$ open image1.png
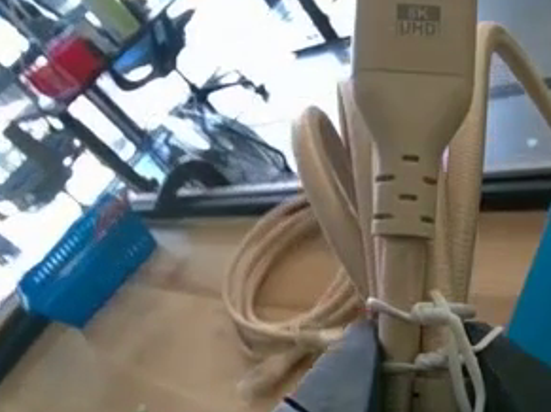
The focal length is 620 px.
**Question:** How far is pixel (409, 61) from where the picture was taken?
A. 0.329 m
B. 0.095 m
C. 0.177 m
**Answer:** B. 0.095 m

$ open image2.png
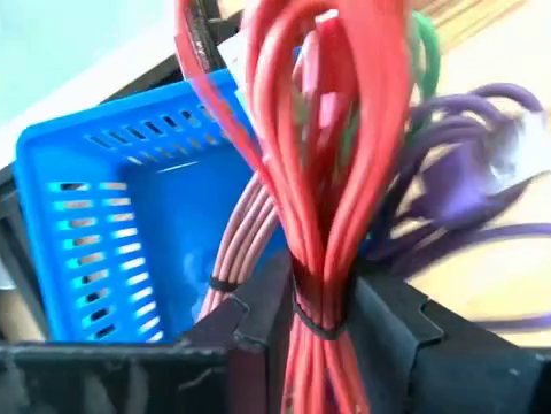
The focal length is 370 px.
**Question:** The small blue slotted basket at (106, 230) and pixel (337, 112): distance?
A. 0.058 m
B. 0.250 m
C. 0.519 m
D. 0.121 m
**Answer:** D. 0.121 m

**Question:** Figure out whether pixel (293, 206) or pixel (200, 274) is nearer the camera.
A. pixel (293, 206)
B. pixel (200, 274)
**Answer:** A. pixel (293, 206)

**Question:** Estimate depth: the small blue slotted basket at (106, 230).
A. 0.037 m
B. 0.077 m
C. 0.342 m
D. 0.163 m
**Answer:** D. 0.163 m

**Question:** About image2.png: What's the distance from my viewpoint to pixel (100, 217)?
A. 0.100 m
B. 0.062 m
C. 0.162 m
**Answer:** C. 0.162 m

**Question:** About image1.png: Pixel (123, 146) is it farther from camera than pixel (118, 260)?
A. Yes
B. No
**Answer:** A. Yes

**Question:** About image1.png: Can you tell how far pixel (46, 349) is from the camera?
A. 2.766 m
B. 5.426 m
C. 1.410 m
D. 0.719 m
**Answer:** D. 0.719 m

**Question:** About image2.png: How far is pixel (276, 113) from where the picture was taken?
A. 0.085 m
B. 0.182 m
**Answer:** A. 0.085 m

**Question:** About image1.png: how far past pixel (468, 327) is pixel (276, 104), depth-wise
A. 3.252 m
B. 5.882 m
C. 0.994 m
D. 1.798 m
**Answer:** A. 3.252 m

